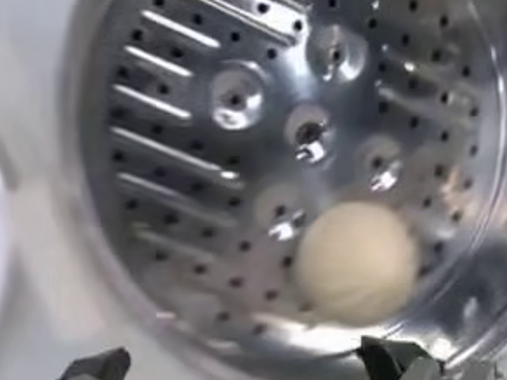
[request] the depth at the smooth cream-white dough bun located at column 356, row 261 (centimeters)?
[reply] 32.8 cm.
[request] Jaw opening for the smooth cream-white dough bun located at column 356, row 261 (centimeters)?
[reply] 7.1 cm.
